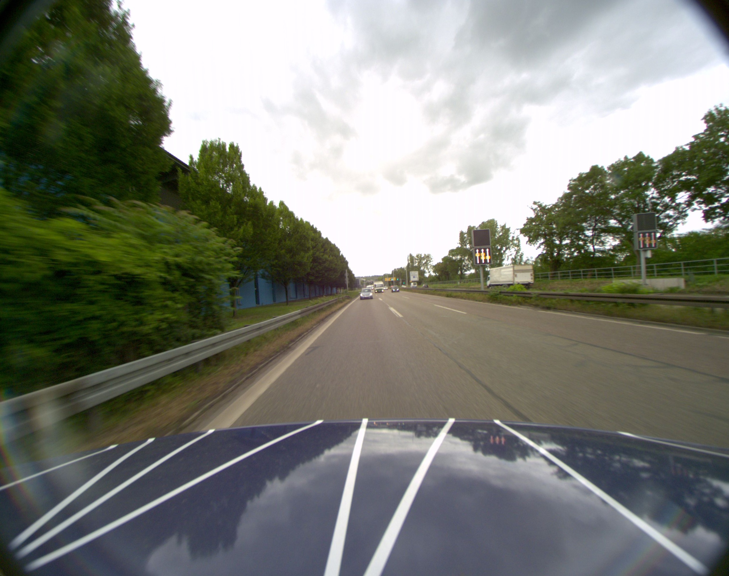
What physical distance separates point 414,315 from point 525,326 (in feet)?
19.4

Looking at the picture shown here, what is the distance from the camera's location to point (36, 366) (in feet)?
8.46

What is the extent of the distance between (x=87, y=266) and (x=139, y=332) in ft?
3.20

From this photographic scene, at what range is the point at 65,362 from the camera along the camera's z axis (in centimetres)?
305

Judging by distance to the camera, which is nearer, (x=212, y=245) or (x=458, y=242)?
(x=212, y=245)

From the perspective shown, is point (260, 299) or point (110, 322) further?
point (260, 299)

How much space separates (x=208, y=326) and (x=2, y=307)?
3615mm

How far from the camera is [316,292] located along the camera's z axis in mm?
73617

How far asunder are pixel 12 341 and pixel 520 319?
1378 cm

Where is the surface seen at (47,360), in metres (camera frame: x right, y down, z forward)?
(-3.47, 0.76, 2.80)

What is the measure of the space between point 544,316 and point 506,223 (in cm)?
5691

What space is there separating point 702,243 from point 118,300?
43850 mm

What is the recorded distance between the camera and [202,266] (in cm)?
496

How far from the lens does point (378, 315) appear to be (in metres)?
15.7

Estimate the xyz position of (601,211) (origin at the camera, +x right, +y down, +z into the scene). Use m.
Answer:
(28.32, -9.56, 30.74)

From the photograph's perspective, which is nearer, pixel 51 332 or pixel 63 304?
pixel 51 332

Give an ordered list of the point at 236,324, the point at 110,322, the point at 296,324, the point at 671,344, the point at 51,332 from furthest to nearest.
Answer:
the point at 236,324 → the point at 296,324 → the point at 671,344 → the point at 110,322 → the point at 51,332

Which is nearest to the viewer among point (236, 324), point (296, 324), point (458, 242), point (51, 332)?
point (51, 332)

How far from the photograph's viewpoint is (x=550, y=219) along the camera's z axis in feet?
124

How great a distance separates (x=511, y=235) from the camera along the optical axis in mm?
58169

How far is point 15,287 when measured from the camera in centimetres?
231

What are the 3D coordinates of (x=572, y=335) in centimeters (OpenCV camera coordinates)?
(628, 135, 777)

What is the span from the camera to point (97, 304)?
3097 millimetres
